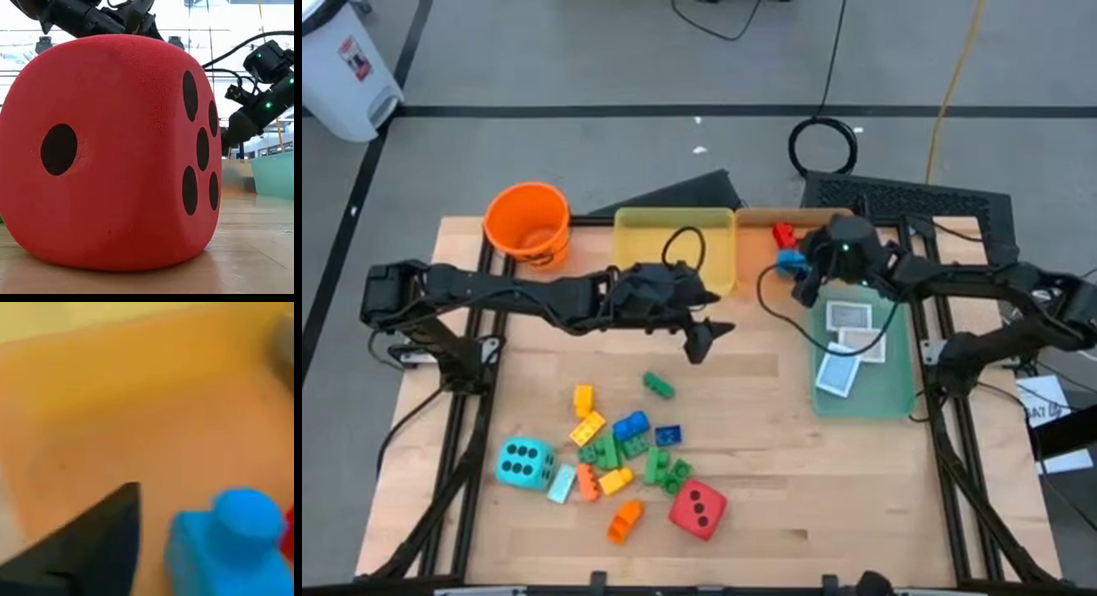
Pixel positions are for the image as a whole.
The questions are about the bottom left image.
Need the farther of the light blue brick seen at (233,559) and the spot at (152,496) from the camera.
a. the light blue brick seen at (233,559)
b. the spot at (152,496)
b.
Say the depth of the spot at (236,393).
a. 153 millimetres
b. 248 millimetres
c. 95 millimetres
b.
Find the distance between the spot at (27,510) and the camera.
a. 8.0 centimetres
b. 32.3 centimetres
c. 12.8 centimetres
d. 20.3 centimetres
d.
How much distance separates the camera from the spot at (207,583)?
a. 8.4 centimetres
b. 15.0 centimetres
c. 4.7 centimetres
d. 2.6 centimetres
b.
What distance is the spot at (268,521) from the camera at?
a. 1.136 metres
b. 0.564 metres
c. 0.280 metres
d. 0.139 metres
d.
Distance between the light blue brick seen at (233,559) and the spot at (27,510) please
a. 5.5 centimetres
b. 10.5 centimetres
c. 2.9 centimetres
b.
